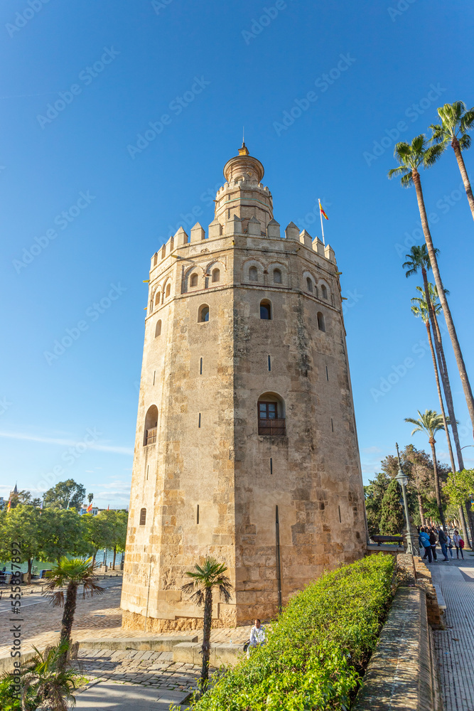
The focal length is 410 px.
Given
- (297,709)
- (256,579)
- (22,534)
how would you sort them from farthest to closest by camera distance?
(22,534)
(256,579)
(297,709)

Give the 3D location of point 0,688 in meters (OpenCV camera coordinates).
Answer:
(-3.74, 5.27, 6.47)

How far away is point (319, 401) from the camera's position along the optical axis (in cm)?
1468

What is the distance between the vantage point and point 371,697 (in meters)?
4.02

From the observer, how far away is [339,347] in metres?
16.6

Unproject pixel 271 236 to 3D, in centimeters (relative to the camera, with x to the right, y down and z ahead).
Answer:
(138, -470, 1617)

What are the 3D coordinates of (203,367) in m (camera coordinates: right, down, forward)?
(-1.17, 0.41, 14.37)

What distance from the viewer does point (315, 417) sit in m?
14.2

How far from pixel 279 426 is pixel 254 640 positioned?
256 inches

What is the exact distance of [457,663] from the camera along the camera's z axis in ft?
26.6

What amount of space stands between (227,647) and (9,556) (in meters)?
24.6

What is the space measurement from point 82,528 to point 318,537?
24.2 m

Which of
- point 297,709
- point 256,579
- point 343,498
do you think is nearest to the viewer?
point 297,709

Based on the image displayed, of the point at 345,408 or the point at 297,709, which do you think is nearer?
the point at 297,709

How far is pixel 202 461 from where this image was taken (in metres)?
13.3

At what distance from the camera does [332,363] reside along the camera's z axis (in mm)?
15977

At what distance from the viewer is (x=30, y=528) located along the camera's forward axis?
27.6 m

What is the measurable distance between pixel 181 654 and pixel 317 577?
4.79 m

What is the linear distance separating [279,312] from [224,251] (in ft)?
10.7

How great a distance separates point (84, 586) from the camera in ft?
32.2

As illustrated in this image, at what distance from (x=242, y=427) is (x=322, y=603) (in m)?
7.19

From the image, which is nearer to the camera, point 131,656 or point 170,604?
point 131,656

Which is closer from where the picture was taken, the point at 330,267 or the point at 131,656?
the point at 131,656
